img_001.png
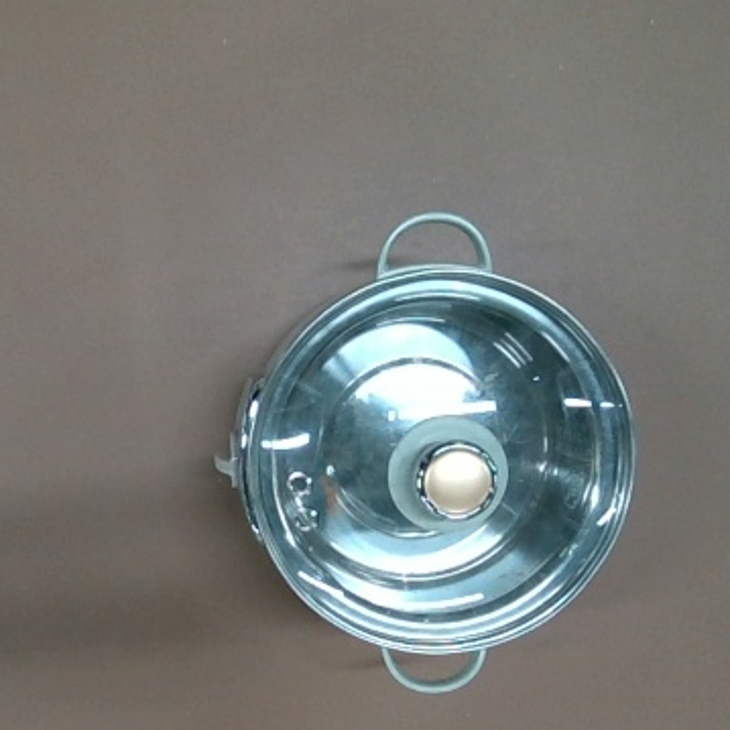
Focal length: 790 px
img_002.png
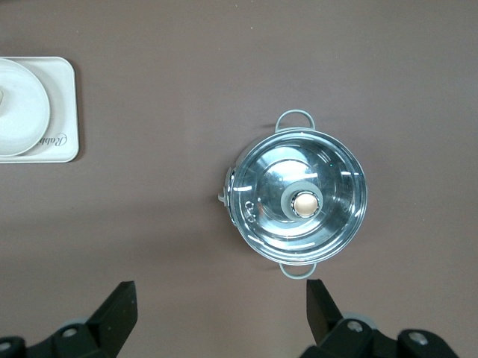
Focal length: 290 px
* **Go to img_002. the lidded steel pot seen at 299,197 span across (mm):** 247
